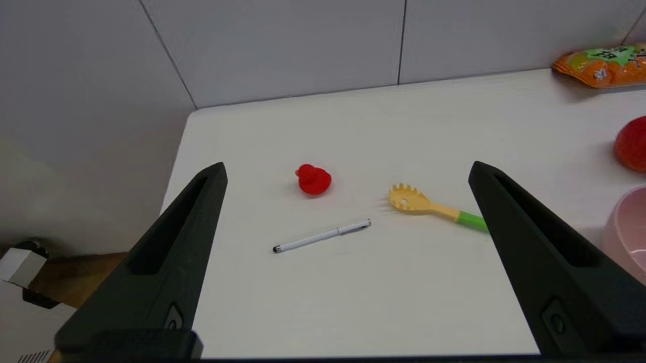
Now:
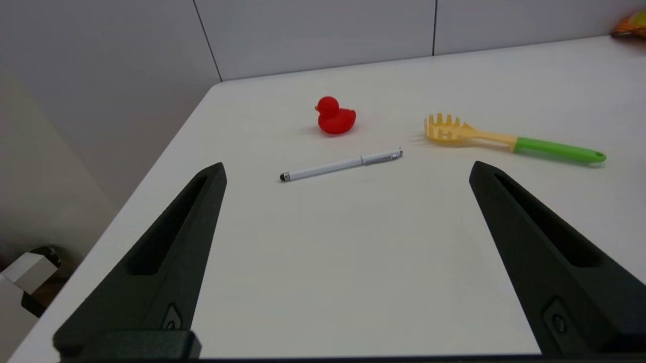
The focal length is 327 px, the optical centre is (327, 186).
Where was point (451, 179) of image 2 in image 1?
[408, 253]
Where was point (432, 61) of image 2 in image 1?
[396, 93]
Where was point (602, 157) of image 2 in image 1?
hidden
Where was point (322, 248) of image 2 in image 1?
[313, 325]
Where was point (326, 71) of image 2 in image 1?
[298, 100]
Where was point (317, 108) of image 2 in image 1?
[297, 173]
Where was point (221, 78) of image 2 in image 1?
[195, 105]
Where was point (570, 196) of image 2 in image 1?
[490, 272]
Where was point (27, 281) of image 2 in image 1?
[20, 277]
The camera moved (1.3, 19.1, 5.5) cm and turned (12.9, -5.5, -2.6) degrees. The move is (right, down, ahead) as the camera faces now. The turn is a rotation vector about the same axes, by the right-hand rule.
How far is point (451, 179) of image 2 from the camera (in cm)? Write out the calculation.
Same point in image 1: (408, 253)
Lens distortion: small
Corrected for the turn = (408, 253) rotated by (-12.9, 5.5, 2.6) degrees = (445, 343)
Parallax in y = 343 - 179 = 164 px
Pixels from centre = 343 - 186 = 157 px
Depth = (focal length * move down - pixels from centre * move ahead) / parallax = (327 * 19.1 - 157 * 5.5) / 164 = (6245.7 - 863.5) / 164 = 5382.2 / 164 = 32.8 cm
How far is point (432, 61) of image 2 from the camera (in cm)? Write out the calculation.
Same point in image 1: (396, 93)
Lens distortion: small
Corrected for the turn = (396, 93) rotated by (-12.9, 5.5, 2.6) degrees = (429, 172)
Parallax in y = 172 - 61 = 111 px
Pixels from centre = 172 - 186 = -14 px
Depth = (focal length * move down - pixels from centre * move ahead) / parallax = (327 * 19.1 - (-14) * 5.5) / 111 = (6245.7 - (-77)) / 111 = 6322.7 / 111 = 57.0 cm
